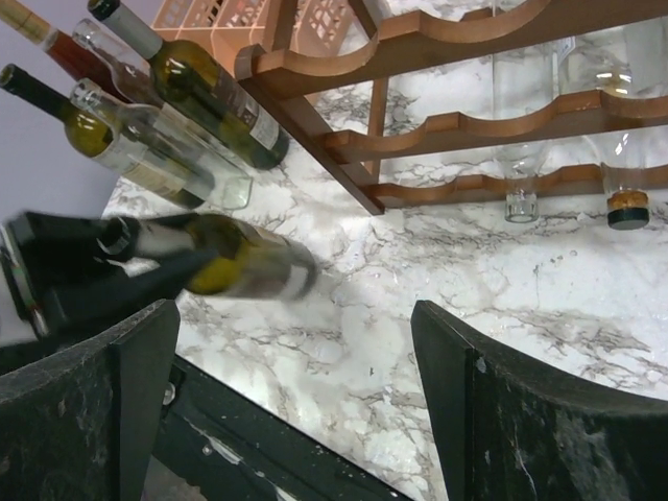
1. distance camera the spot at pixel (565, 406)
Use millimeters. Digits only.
64
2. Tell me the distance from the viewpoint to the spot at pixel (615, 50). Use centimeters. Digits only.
42.5
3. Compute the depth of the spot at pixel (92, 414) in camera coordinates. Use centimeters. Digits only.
8.9
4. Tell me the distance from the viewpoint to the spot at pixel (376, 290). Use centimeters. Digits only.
51.4
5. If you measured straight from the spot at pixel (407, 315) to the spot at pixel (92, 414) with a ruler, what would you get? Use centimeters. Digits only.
42.2
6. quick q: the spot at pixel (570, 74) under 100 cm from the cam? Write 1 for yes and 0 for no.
1
